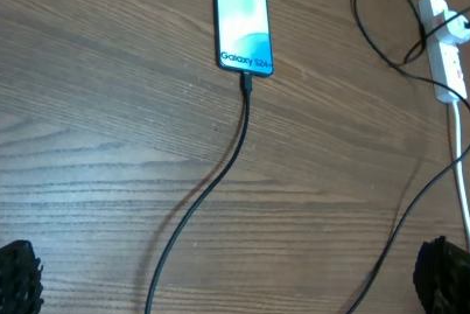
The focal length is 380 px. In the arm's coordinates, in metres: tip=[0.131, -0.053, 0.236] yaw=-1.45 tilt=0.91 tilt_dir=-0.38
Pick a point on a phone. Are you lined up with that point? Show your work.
Phone: pixel (240, 7)
Spot straight below the gripper: (51, 251)
Gap right in the picture ≈ 0.174 m
Gap up in the picture ≈ 0.284 m
Picture right, in the arm's axes = (cos(yaw), sin(yaw)) = (cos(-1.45), sin(-1.45)) = (0.121, -0.993)
Picture up, in the arm's axes = (-sin(yaw), cos(yaw)) = (0.993, 0.121)
Move = gap right * picture right + gap up * picture up = 0.174 * (0.121, -0.993) + 0.284 * (0.993, 0.121) = (0.303, -0.138) m
New position = tip + move = (0.131, -0.053) + (0.303, -0.138) = (0.434, -0.191) m
Length of the move = sqrt(0.303^2 + (-0.138)^2) = 0.333 m
Lined up (within 0.02 m)? 0.333 >= 0.02, so no
